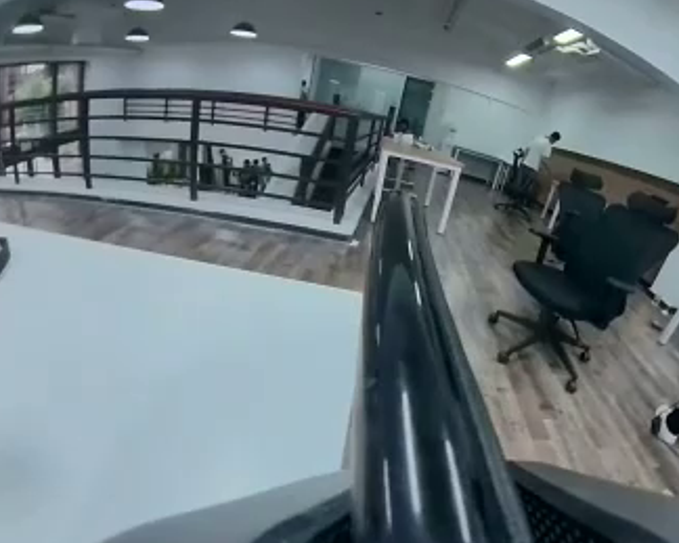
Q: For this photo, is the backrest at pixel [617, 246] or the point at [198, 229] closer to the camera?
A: the backrest at pixel [617, 246]
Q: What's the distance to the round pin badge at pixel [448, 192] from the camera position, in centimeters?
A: I'd need a view that shows the round pin badge, and this one doesn't.
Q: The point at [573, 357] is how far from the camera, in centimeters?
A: approx. 153 centimeters
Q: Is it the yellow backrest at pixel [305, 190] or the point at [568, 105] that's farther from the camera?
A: I can't tell, because I don't see any yellow backrest.
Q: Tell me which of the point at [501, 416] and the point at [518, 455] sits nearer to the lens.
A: the point at [518, 455]
